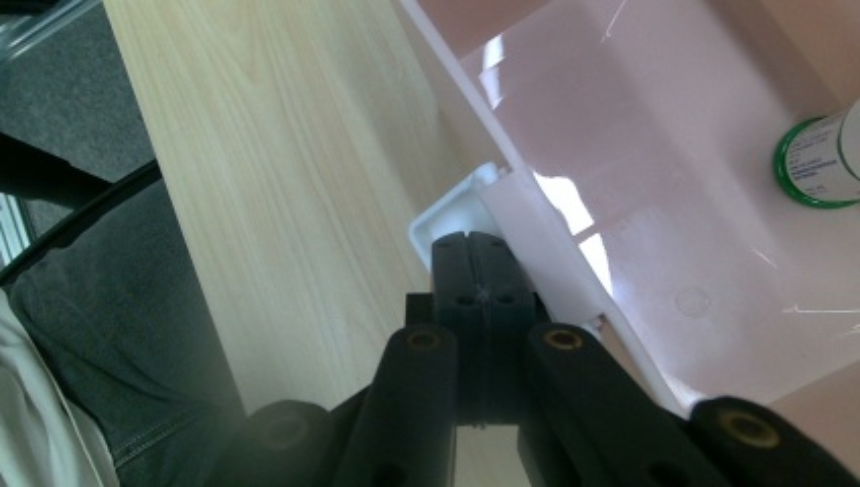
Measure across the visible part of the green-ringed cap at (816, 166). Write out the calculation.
Real span ≈ 3.7 cm
Edges: (816, 118), (816, 207)
Apparent span = 207 − 118 = 89 px
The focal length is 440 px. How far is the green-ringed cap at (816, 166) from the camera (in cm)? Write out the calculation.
Distance from the camera = focal length × real span ÷ apparent span = 440 × 3.7 ÷ 89 = 18.3 cm
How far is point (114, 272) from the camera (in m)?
0.324
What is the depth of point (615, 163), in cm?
20.3
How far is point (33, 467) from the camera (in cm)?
27.5
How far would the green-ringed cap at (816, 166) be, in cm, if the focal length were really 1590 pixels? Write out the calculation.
Distance from the camera = focal length × real span ÷ apparent span = 1590 × 3.7 ÷ 89 = 66.1 cm
